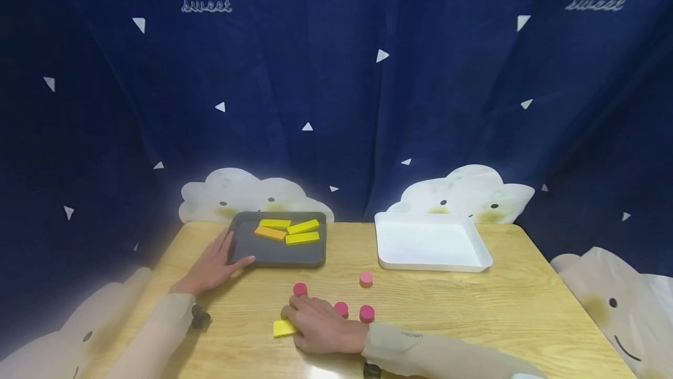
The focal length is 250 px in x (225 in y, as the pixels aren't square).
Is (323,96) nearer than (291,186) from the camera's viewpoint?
Yes

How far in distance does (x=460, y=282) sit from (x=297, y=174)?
0.485m

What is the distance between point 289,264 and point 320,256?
0.263 feet

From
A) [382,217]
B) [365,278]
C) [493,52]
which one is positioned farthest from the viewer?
[382,217]

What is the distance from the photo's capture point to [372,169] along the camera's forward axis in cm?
61.0

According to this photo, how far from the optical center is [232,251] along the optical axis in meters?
0.670

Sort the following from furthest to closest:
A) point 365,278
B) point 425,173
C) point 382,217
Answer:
1. point 382,217
2. point 425,173
3. point 365,278

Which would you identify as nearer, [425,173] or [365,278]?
[365,278]

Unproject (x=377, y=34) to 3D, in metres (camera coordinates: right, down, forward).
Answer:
(0.072, -0.281, 0.413)

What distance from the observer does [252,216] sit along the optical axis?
0.750 metres

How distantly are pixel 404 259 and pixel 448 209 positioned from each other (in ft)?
0.683

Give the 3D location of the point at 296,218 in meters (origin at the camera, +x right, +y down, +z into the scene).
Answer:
(-0.112, 0.098, 0.755)

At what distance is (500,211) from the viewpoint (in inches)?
27.39

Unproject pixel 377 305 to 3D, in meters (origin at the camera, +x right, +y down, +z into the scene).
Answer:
(0.096, 0.282, 0.550)

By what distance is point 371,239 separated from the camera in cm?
68.6

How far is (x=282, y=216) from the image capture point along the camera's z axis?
2.462ft

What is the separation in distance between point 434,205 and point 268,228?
468 millimetres

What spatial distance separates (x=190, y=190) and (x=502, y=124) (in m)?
0.777

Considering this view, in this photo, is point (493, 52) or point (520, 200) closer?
point (493, 52)

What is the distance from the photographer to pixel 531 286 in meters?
0.578

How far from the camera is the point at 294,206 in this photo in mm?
722

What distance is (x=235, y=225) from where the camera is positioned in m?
0.736

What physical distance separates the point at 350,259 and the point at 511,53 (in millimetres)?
568
